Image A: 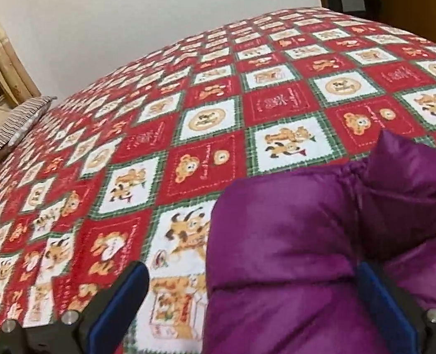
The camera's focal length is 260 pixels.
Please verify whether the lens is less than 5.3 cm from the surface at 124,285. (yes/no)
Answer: no
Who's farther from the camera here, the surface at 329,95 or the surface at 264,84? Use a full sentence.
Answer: Measured from the camera, the farther of the surface at 329,95 and the surface at 264,84 is the surface at 264,84.
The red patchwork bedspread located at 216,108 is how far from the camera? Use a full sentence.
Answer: Along the camera's viewing axis, the red patchwork bedspread located at 216,108 is 36.0 cm out.
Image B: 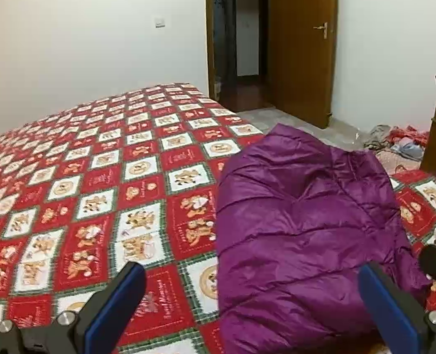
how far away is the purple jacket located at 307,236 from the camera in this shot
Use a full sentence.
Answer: The range from the camera to the purple jacket located at 307,236 is 21.3 cm.
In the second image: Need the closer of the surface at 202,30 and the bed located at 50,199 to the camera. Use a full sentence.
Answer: Of the surface at 202,30 and the bed located at 50,199, the lower depth value goes to the bed located at 50,199.
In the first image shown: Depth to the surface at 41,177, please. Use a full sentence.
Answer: The z-distance from the camera to the surface at 41,177 is 43.4 cm.
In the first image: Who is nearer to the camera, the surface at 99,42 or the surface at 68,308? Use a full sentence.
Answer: Comparing the surface at 99,42 with the surface at 68,308, the nearer to the camera is the surface at 68,308.
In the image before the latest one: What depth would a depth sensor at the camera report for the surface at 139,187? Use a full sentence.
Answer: Measured from the camera, the surface at 139,187 is 27.6 cm away.
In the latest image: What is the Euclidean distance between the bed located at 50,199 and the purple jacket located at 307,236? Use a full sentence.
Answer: Measured point to point, the bed located at 50,199 and the purple jacket located at 307,236 are 50.4 cm apart.
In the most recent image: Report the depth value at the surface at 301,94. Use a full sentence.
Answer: The range from the camera to the surface at 301,94 is 241.6 cm.
